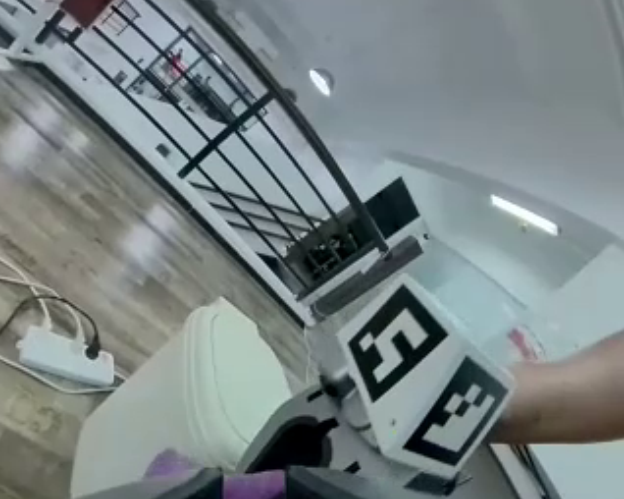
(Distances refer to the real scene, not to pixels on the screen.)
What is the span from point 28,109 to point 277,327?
6.349 ft

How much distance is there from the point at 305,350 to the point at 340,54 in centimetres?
441.0

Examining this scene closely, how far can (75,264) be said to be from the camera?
28.54 inches

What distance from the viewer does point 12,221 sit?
1.955 feet

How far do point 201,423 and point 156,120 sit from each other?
2.112 m

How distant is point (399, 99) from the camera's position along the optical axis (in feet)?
13.562

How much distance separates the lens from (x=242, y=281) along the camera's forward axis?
2.000 metres

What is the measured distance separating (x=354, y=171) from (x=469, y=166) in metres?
2.314

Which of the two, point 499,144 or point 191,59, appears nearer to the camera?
point 191,59

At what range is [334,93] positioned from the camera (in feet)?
16.482

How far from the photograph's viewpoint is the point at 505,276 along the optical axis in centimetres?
396.6

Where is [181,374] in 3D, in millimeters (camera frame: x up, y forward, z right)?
(-150, 319, -159)

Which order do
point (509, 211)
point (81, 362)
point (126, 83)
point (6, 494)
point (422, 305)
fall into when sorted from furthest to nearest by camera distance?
point (509, 211)
point (126, 83)
point (81, 362)
point (6, 494)
point (422, 305)

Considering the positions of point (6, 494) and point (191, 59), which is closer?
point (6, 494)

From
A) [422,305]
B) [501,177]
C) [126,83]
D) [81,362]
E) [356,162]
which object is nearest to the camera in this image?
[422,305]

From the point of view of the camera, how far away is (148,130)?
1.909 m

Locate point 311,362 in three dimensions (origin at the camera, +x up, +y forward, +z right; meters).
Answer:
(-0.857, 2.182, 0.011)

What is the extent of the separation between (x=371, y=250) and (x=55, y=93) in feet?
8.486

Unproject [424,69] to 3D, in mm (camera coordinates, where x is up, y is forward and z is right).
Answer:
(2304, 3687, 1464)

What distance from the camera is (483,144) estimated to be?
3054mm

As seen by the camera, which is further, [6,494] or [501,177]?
[501,177]

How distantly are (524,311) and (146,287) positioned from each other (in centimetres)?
432.8

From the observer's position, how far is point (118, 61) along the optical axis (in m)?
1.695
